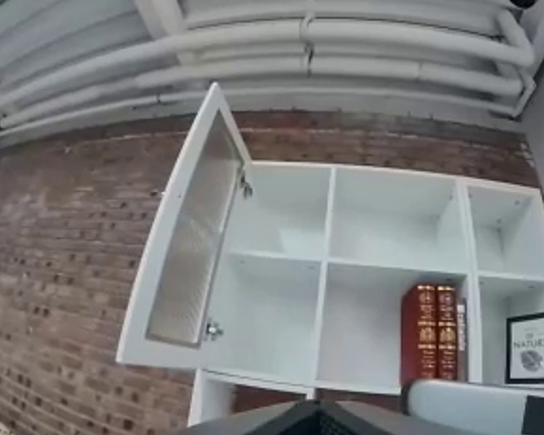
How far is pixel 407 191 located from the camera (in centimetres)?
88.2

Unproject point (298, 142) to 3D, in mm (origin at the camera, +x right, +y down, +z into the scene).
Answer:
(123, -368, 1376)

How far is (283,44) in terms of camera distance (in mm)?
1240

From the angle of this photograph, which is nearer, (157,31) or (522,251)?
(522,251)

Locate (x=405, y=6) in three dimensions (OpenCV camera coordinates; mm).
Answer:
(632, -1100, 1205)

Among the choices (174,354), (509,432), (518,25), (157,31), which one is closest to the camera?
(509,432)

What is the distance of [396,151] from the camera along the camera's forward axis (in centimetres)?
125.2

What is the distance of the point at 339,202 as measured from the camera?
100.7 cm

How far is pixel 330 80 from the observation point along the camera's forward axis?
1321 millimetres

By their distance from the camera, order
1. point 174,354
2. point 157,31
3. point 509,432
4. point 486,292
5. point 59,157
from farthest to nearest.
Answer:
point 59,157, point 157,31, point 486,292, point 174,354, point 509,432

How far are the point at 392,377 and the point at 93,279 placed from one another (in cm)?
131.3

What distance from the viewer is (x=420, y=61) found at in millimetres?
1142

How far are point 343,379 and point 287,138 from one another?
1103 mm

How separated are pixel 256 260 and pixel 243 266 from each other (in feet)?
0.242

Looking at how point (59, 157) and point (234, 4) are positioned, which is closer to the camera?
point (234, 4)

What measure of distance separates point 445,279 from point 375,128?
914 millimetres

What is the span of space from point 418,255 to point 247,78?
1.172 metres

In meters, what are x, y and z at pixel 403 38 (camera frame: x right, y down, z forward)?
(0.502, -0.742, 0.998)

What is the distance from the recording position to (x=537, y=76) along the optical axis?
106.8cm

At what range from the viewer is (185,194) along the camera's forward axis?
1.950 ft

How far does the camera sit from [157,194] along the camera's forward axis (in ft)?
4.540

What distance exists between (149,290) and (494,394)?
506 mm

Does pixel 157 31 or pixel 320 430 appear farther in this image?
pixel 157 31
